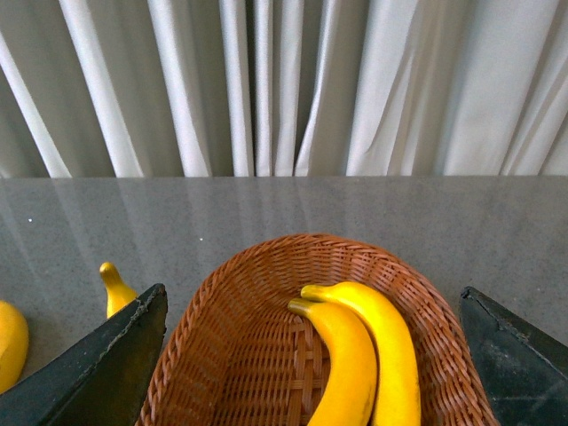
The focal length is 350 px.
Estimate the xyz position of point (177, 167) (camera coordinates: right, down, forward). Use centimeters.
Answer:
(-21.7, -10.2, 72.3)

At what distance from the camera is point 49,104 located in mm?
620

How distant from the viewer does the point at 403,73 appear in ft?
1.809

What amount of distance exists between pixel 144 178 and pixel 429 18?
55.6cm

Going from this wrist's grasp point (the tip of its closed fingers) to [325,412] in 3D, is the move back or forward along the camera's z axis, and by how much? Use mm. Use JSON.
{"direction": "forward", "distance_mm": 151}

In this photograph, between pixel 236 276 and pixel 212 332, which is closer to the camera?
pixel 212 332

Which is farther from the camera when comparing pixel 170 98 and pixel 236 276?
pixel 170 98

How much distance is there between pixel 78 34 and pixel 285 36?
31.8cm

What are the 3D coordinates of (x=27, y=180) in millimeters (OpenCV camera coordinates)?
(-502, -71, 683)

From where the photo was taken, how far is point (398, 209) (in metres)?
0.578

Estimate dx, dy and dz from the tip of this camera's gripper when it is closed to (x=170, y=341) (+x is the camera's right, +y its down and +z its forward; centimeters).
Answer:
(-10.2, 8.1, 19.2)

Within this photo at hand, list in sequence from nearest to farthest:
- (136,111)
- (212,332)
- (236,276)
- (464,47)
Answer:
(212,332) → (236,276) → (464,47) → (136,111)

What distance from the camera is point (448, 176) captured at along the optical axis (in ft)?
2.233

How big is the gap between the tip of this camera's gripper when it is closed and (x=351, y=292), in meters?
0.264

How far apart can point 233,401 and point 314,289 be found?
134 millimetres

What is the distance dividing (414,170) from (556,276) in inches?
11.95

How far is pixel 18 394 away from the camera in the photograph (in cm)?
6.0

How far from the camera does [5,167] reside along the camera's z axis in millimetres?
683

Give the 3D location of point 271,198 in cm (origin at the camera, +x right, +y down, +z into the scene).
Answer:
(-2.3, -3.3, 61.5)

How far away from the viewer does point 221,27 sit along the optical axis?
545 millimetres

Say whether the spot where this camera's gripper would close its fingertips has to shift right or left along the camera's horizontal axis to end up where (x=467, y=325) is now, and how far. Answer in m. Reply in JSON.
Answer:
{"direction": "right", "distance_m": 0.043}

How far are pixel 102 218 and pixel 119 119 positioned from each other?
18.2 cm

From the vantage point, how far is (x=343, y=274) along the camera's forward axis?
1.310 ft

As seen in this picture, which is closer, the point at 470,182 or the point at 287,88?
the point at 287,88

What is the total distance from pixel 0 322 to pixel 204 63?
0.463 metres

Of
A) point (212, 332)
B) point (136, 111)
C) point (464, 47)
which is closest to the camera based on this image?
point (212, 332)

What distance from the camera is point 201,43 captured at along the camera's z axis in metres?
0.575
